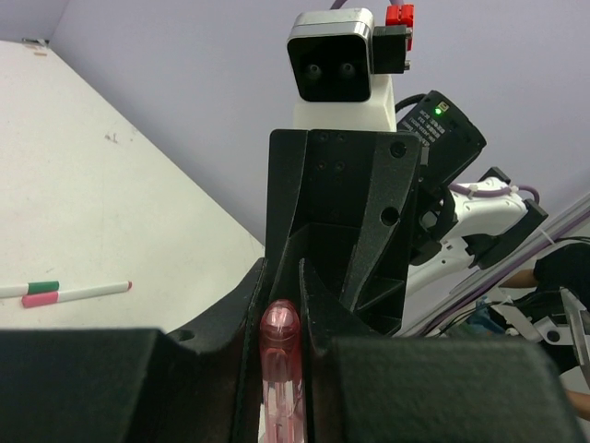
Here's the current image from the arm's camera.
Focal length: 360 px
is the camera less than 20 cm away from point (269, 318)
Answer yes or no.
yes
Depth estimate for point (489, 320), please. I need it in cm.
It's about 133.7 cm away.
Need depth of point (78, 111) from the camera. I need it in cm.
Somewhere near 66.0 cm.
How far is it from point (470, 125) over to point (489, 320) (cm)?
~132.2 cm
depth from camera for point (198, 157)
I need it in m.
Maybe 0.800 m.
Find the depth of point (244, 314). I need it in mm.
Looks like 93 mm.
